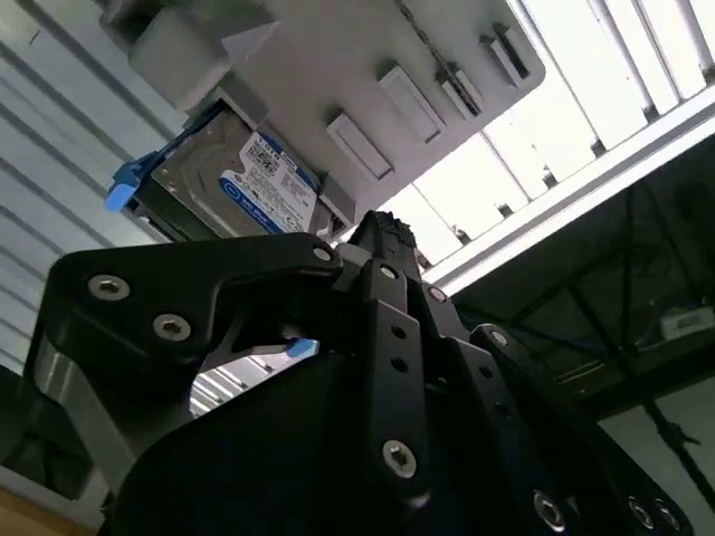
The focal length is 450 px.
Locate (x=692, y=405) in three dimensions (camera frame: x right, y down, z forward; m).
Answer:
(1.188, 0.494, 1.545)

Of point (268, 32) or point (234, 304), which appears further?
point (268, 32)

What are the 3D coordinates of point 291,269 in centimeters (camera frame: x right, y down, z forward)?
(-1.5, 0.1, 10.1)

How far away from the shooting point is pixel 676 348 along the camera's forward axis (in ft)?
4.86

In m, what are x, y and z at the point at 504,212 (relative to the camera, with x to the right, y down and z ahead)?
(0.122, -0.044, 0.362)

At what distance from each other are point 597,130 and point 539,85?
0.06 meters

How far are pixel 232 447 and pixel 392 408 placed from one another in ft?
0.08

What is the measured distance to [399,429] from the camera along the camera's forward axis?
6.8 cm

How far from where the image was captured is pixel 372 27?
283mm

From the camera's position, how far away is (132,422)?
6.4 cm

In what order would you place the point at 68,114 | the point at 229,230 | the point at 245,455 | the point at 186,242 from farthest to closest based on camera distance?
the point at 68,114, the point at 229,230, the point at 186,242, the point at 245,455

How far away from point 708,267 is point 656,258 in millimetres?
170

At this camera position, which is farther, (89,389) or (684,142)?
(684,142)

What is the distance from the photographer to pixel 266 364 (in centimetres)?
45.8

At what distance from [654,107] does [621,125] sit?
24mm

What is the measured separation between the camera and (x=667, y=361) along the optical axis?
150.3 cm

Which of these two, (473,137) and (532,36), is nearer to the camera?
(532,36)

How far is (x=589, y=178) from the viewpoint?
342mm

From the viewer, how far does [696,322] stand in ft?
4.64

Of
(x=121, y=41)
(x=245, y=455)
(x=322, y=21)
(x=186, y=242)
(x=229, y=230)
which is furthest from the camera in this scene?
(x=322, y=21)

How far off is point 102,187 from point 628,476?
0.39m

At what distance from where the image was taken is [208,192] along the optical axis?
0.21 meters

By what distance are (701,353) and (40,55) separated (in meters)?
1.87
